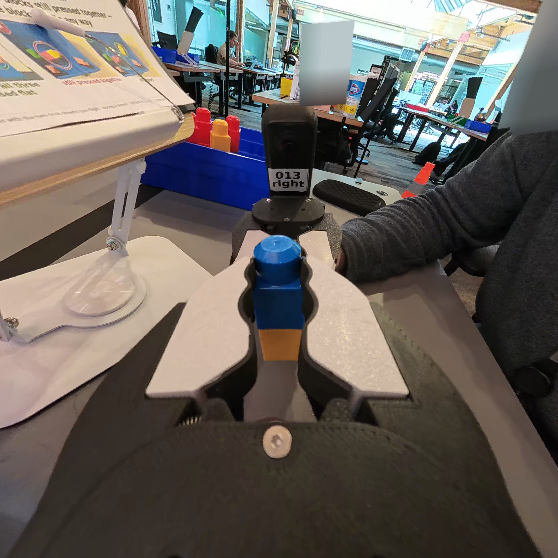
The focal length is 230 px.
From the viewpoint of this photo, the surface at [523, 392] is 28.0cm away.
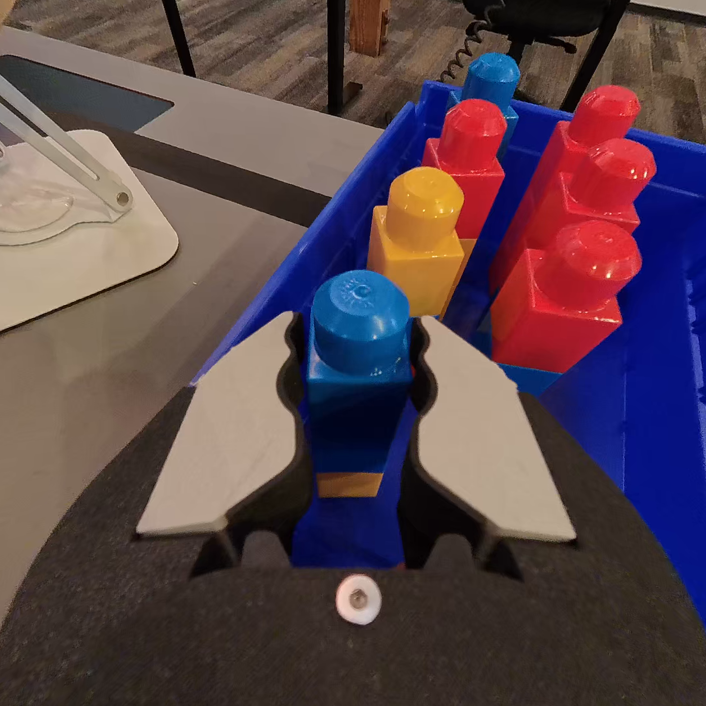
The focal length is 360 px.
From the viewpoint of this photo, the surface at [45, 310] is 25.1cm away.
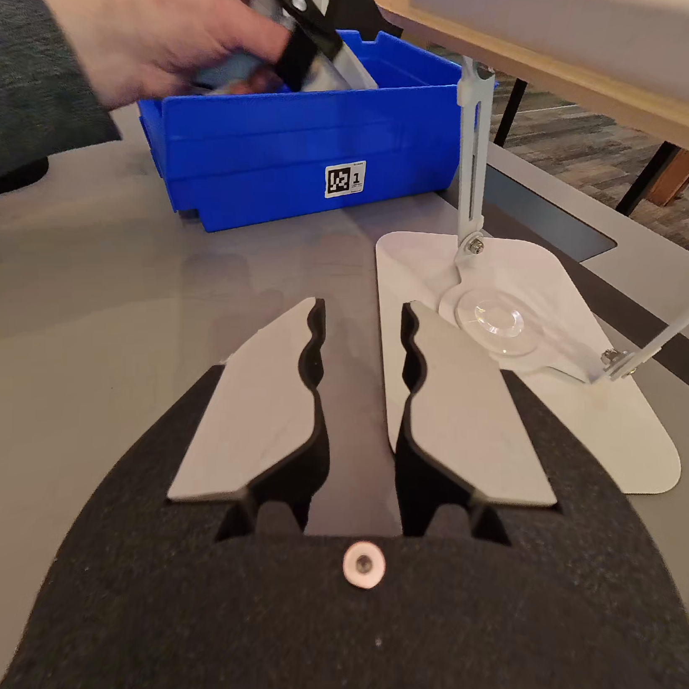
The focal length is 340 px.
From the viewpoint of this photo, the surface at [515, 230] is 33.0cm away.
